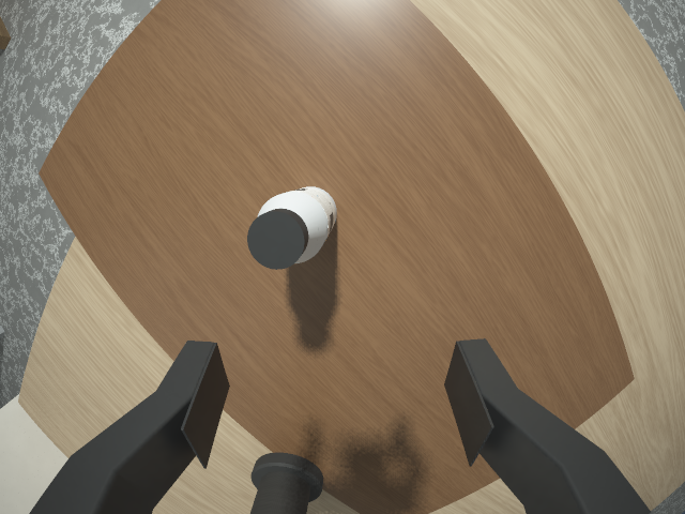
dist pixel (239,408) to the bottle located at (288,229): 26.6cm
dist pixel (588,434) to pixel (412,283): 35.2cm
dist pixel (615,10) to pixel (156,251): 54.4cm
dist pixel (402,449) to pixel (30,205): 157.4cm
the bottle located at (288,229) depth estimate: 16.4cm
